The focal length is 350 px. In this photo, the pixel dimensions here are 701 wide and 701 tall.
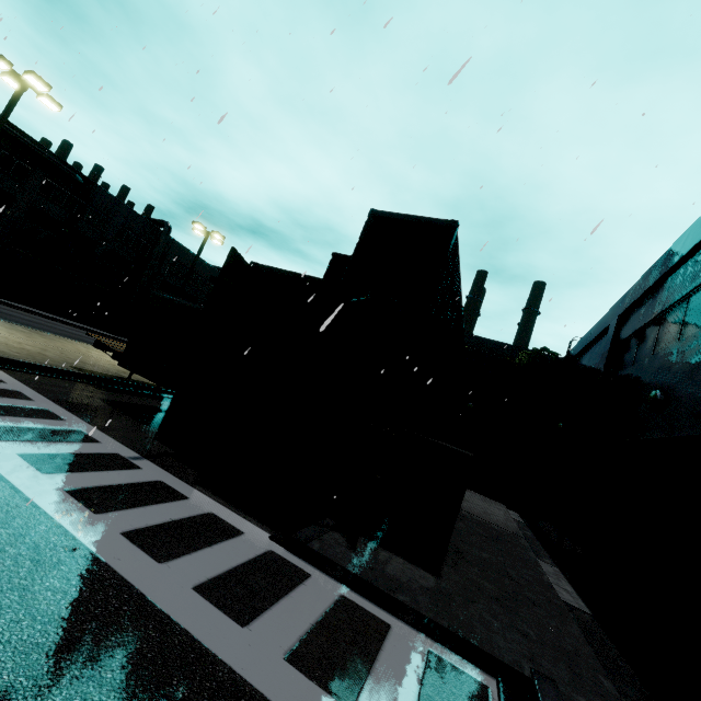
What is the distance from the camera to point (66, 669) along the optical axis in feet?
9.26

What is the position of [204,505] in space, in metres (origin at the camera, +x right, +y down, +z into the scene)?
(-2.81, 2.97, 6.73)

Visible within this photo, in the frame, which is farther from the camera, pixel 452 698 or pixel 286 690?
pixel 452 698

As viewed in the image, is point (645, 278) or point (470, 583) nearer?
point (470, 583)

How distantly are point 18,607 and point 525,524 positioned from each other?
71.9ft

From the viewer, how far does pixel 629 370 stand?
12102mm

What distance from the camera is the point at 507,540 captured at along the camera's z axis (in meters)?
12.8

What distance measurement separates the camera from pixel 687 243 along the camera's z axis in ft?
33.2

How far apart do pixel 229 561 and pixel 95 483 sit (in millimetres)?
2790

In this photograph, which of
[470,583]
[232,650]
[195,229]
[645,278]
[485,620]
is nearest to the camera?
[232,650]

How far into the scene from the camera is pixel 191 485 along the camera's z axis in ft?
24.3

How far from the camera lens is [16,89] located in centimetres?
1386

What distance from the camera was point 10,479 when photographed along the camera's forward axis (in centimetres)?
514

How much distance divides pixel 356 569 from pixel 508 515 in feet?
55.0

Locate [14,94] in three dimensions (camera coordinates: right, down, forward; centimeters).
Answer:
(-1321, -1007, 1380)

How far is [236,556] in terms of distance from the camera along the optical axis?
5.38 meters

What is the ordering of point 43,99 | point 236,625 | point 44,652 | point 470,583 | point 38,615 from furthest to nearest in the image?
point 43,99, point 470,583, point 236,625, point 38,615, point 44,652

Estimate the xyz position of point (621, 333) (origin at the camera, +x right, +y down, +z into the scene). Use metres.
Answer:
(11.00, -0.69, 14.22)

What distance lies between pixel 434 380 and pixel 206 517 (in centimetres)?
701

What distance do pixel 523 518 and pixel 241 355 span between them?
19764 mm

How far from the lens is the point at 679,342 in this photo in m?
9.21

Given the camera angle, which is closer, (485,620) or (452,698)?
(452,698)

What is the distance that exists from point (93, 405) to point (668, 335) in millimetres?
17235
